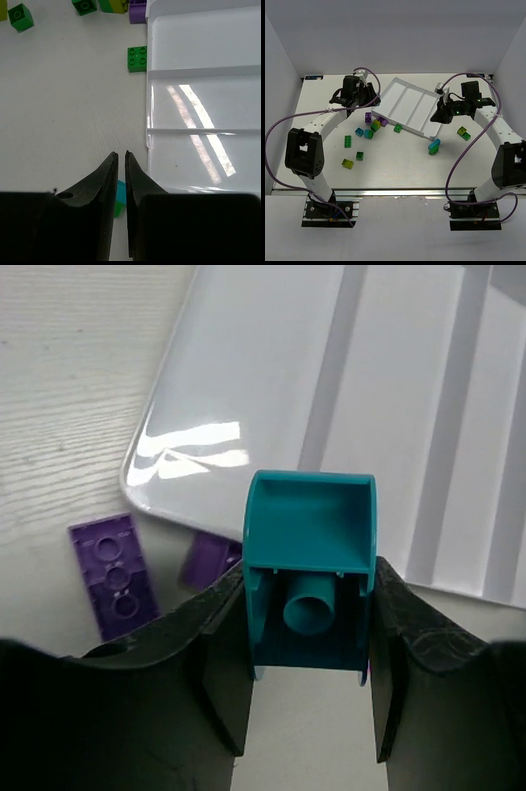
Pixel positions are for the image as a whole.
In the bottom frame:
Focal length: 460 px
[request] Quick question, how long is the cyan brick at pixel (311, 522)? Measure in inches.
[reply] 2.2 inches
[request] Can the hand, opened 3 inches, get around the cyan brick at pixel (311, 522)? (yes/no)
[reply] yes
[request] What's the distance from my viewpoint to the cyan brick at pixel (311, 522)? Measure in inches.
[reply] 5.0 inches
